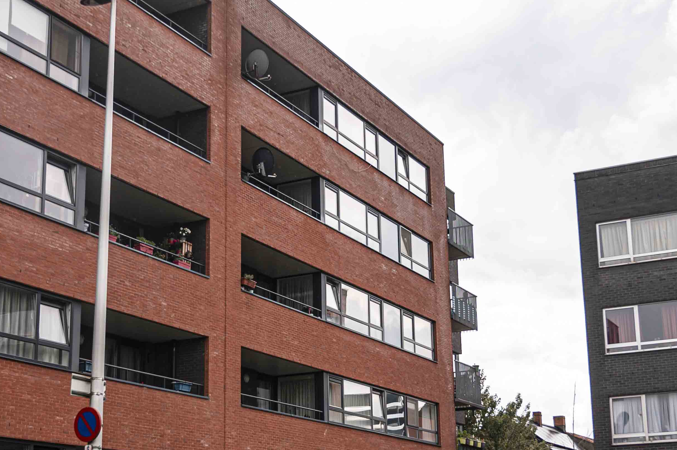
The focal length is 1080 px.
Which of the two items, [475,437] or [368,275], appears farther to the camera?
[475,437]

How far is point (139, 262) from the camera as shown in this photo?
23.1 metres

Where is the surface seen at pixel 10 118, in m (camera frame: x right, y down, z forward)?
(-6.15, -2.00, 20.53)

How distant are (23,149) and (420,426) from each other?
18791mm

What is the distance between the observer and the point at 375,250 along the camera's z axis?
3449 cm

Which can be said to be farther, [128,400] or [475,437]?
[475,437]

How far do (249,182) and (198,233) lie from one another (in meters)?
2.71

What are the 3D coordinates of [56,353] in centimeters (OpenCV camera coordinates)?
(-536, 246, 2064)

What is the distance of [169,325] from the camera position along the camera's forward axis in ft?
78.2

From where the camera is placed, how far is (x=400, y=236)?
120 ft

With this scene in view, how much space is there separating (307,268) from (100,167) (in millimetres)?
9608

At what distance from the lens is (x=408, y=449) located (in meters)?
33.9

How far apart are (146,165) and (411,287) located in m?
14.9

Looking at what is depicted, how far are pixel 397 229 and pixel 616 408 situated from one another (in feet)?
30.8

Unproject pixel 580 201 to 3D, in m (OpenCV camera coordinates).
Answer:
(7.69, -0.73, 34.44)

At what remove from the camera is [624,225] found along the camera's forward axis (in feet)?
110

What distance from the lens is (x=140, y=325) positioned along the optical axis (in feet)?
78.6

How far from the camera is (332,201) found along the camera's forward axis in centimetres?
3238

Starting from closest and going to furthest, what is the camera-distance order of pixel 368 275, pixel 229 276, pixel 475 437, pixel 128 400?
pixel 128 400, pixel 229 276, pixel 368 275, pixel 475 437

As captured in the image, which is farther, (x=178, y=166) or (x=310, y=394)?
(x=310, y=394)

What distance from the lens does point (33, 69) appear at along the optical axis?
21437 millimetres

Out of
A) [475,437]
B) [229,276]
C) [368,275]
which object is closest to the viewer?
[229,276]

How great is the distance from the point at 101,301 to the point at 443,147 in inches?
1050
